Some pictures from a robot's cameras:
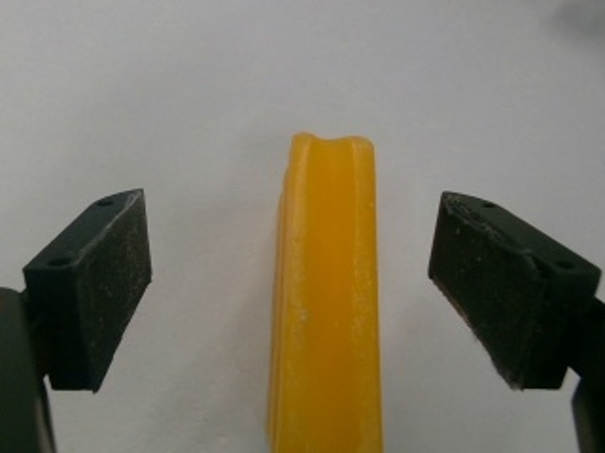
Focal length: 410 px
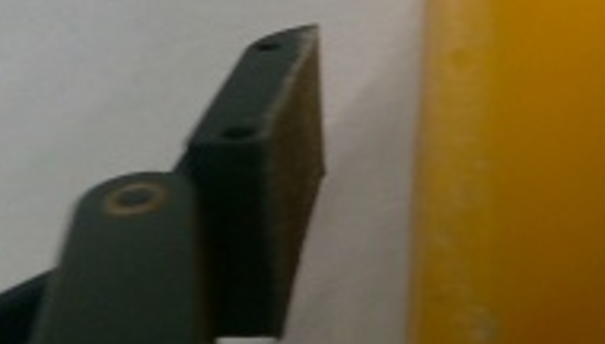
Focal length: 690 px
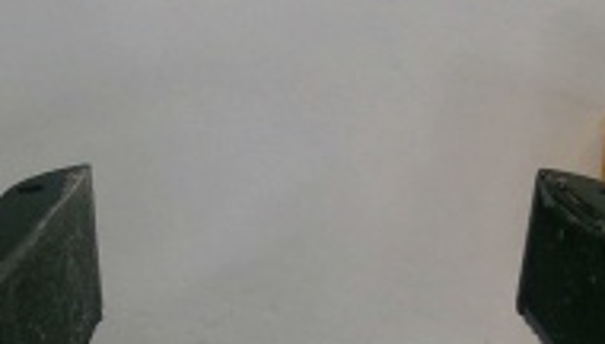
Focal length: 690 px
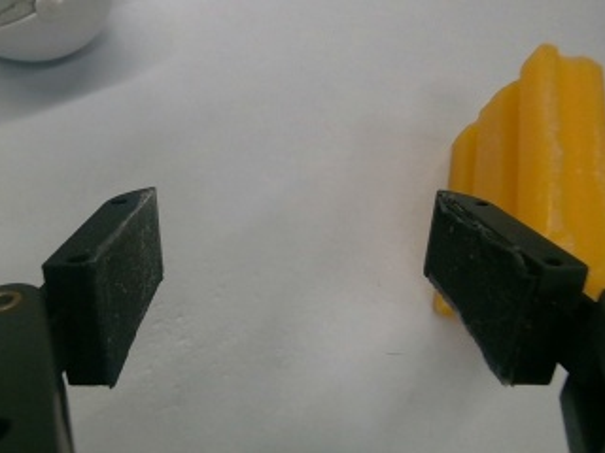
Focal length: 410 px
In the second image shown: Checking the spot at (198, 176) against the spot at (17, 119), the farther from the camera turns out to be the spot at (17, 119).
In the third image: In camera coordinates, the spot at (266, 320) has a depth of 0.163 meters.
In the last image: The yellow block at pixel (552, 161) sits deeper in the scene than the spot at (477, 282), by 0.059 meters.
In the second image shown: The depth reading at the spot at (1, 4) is 0.141 meters.
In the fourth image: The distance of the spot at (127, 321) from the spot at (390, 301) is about 0.129 meters.
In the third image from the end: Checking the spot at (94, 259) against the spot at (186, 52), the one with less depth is the spot at (94, 259).
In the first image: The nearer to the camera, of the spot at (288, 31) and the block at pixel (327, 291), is the block at pixel (327, 291).
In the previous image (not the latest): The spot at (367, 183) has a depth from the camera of 0.194 meters.
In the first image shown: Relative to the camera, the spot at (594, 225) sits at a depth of 0.220 meters.
